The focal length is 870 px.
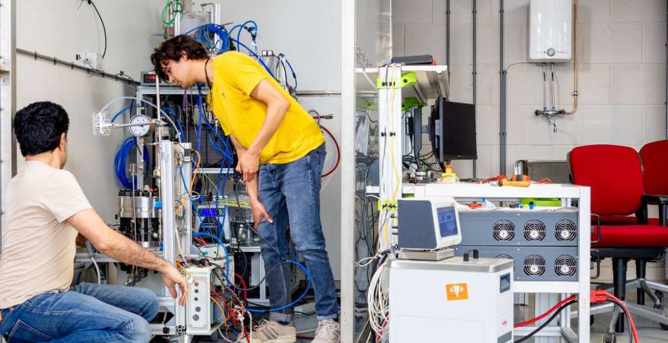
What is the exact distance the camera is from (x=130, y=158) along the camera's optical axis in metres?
5.08

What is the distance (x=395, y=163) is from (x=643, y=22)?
366cm

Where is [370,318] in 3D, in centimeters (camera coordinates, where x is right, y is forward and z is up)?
(14, 339, -57)

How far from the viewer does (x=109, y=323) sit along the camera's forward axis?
2.83 metres

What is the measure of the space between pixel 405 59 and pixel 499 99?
2.75 meters

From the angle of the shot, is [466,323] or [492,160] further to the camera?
[492,160]

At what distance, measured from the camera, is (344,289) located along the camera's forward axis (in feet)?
10.8

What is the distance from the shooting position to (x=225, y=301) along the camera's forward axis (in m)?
4.04

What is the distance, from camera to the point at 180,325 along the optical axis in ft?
11.5

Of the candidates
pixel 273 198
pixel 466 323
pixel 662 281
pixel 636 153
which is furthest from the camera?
pixel 662 281

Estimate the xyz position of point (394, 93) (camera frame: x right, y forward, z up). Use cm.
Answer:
(24, 353, 31)

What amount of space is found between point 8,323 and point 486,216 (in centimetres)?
174

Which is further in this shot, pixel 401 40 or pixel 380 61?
pixel 401 40

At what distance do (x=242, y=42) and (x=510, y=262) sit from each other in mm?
3519

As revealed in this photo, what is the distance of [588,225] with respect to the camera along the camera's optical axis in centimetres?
321

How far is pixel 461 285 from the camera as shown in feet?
9.17

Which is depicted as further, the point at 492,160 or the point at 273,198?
the point at 492,160

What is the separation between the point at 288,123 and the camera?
3.84 meters

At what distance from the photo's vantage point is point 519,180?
356 cm

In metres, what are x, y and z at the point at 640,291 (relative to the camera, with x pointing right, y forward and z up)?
(1.75, 5.07, -0.69)

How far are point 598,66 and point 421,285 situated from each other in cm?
407

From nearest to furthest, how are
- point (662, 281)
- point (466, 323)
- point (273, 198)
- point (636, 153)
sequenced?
1. point (466, 323)
2. point (273, 198)
3. point (636, 153)
4. point (662, 281)

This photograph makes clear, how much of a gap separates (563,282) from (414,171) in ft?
3.50
